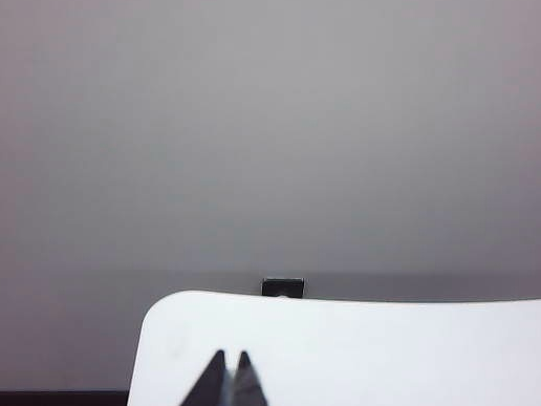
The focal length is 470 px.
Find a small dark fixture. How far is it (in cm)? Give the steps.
Pixel: (282, 289)
Edge pixels: (261, 288), (303, 288)
Apparent size = 303 − 261 = 42 px
Actual size ≈ 8.8 cm
Depth = focal length × actual size / apparent size = 470 × 8.8 / 42 = 98.5 cm
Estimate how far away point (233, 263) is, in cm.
95.5
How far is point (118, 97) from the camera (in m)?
0.768
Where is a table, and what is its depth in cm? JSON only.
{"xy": [405, 365], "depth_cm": 47.9}
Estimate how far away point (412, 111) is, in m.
0.823
